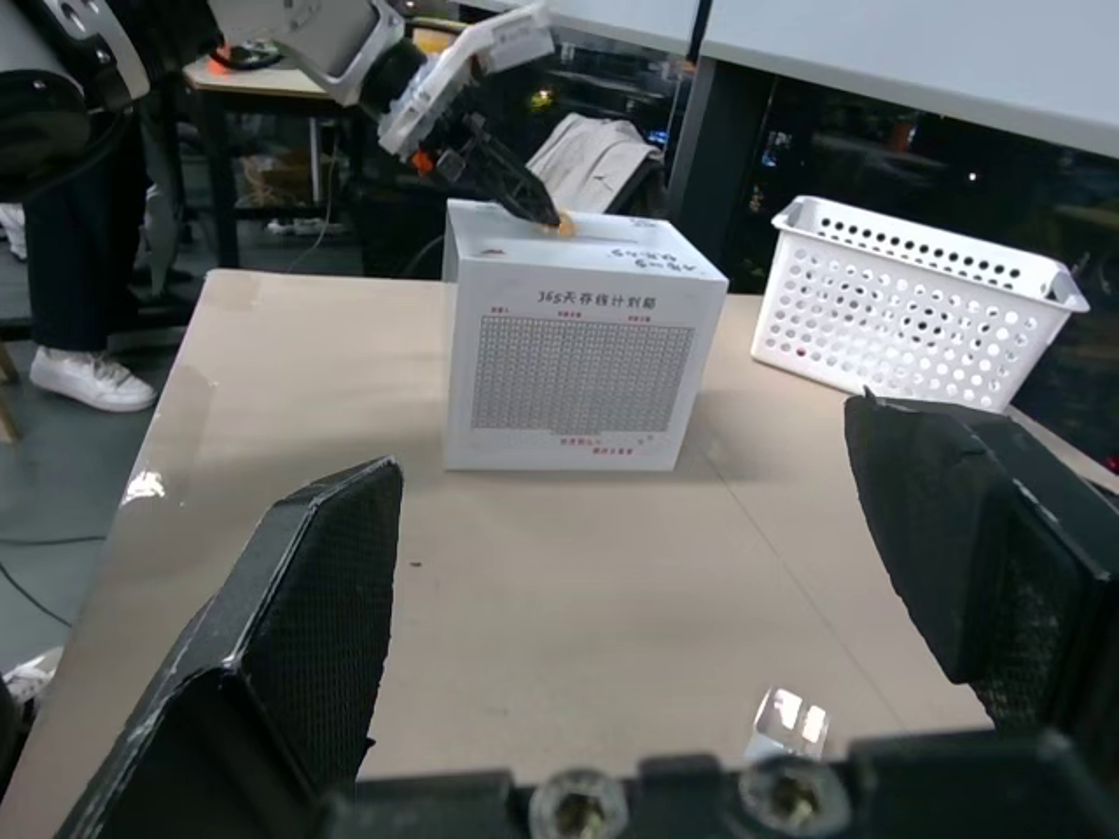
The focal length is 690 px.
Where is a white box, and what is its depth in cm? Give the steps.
Position in the image: (581, 345)
Endpoints: (452, 334), (711, 342)
Size in the image = sqrt((711 - 452)^2 + (342 - 334)^2) = 259 px
Real size: about 16.5 cm
Distance from the camera = focal length * real size / size in the image = 690 * 16.5 / 259 = 44.0 cm
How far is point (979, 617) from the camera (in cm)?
7.1
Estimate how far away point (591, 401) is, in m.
0.456
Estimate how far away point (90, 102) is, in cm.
30.6
